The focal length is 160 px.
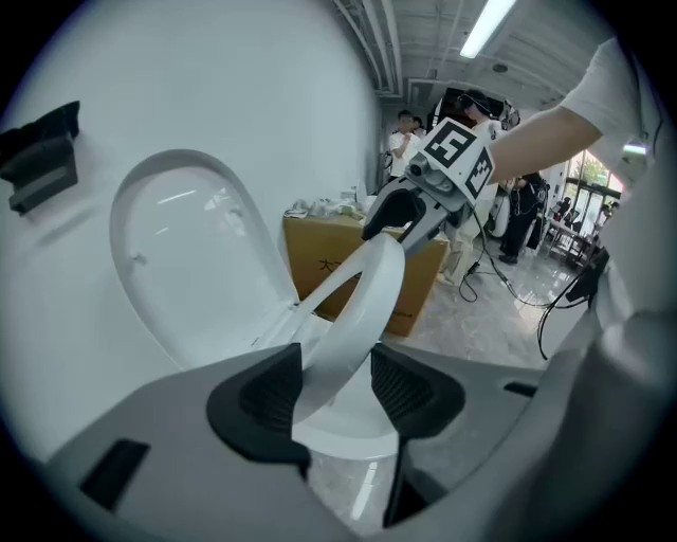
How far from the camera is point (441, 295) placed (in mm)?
1200

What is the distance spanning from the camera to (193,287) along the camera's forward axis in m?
0.278

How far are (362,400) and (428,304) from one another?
0.926 metres

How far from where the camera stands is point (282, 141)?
65.6cm

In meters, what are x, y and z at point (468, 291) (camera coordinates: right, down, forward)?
(1.227, 0.229, 1.225)

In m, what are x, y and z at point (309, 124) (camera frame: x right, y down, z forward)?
(-0.165, -0.891, 0.791)

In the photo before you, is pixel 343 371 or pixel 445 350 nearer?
pixel 343 371

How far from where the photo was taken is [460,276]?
4.178 feet

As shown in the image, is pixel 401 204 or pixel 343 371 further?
pixel 401 204

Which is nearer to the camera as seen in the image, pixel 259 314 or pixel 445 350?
pixel 259 314

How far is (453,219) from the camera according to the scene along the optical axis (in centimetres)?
18.3

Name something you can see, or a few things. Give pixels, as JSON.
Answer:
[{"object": "toilet seat", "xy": [365, 291]}]

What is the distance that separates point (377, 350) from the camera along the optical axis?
0.274ft

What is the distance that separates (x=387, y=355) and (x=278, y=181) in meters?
0.855

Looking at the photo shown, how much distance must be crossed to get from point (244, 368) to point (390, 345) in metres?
0.074

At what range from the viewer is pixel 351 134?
144.9 cm

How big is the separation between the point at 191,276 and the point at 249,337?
0.749 feet

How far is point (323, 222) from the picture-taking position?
0.738 meters
